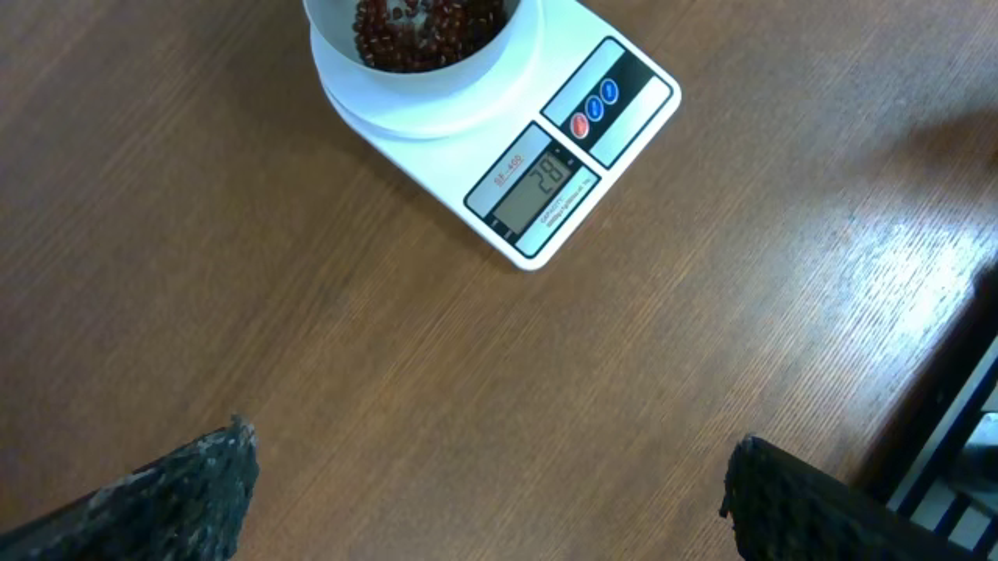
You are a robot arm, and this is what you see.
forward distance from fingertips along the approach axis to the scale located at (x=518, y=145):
245 mm.
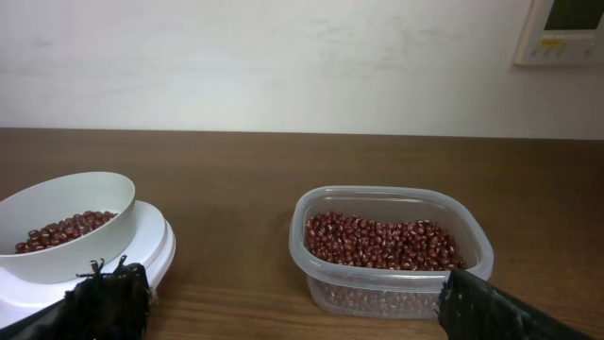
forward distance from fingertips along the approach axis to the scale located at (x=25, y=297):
109 mm.
